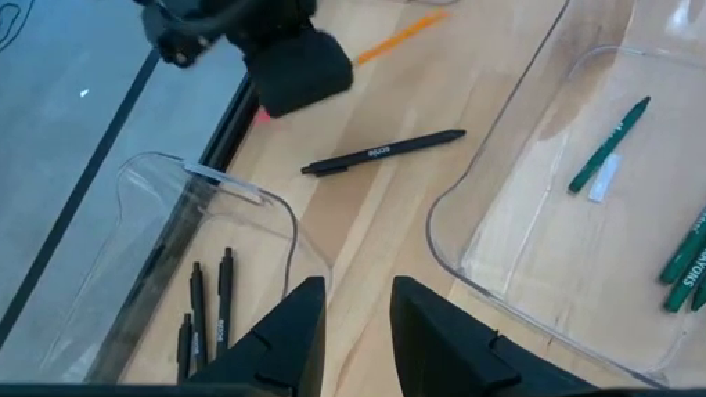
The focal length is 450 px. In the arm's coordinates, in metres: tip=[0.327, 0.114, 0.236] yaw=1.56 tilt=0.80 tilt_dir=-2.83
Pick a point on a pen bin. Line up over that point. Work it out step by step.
Pen bin: pixel (558, 255)
Spot straight below the gripper: (439, 378)
Gap right in the picture ≈ 0.094 m
Gap up in the picture ≈ 0.082 m
Picture right, in the arm's axes = (cos(yaw), sin(yaw)) = (cos(1.56), sin(1.56)) = (0.011, 1.000)
Picture up, in the arm's axes = (-sin(yaw), cos(yaw)) = (-1.000, 0.011)
Move = gap right × picture right + gap up × picture up = 0.094 × (0.011, 1.000) + 0.082 × (-1.000, 0.011) = (-0.081, 0.095) m
New position = tip + move = (0.327, 0.114) + (-0.081, 0.095) = (0.246, 0.209) m
Distance to move = √((-0.081)² + 0.095²) = 0.125 m
Lined up to begin with (within 0.02 m)? 0.125 ≥ 0.02, so no
